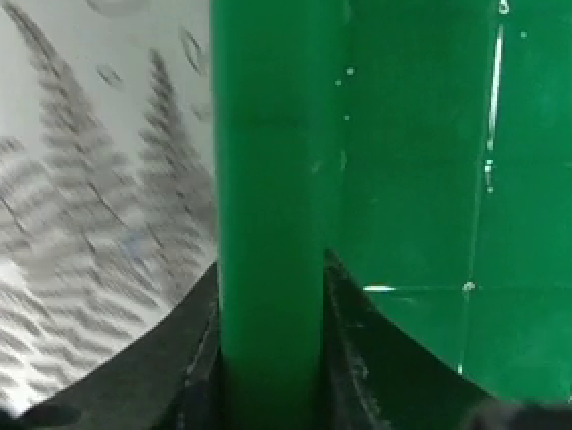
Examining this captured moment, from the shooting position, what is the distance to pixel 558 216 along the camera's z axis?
153mm

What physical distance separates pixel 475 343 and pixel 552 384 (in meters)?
0.020

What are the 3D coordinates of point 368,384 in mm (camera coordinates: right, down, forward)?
(9, 18, 85)

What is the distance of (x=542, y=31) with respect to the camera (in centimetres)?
13.8

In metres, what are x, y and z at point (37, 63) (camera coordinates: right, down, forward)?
(-0.046, -0.028, 0.145)

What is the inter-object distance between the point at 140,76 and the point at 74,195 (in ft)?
0.093

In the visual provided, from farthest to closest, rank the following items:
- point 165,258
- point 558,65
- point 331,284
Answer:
1. point 165,258
2. point 558,65
3. point 331,284

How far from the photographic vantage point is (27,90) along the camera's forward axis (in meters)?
0.147

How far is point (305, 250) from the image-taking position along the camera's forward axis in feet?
0.305

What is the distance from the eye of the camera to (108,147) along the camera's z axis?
0.152m

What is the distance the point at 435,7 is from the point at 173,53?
4.8 centimetres

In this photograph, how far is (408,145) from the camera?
147mm

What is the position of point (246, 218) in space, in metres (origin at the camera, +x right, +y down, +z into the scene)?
(-0.004, 0.000, 0.090)

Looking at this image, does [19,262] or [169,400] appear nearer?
[169,400]

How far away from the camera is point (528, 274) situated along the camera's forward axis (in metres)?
0.159

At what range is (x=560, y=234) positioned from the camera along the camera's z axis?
155mm

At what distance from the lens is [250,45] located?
81 mm

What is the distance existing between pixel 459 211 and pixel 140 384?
0.279ft

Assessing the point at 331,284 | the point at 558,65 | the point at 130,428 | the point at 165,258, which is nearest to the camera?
the point at 130,428

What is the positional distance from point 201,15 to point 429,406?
8.9 centimetres

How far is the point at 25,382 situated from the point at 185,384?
0.102m

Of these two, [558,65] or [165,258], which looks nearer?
[558,65]
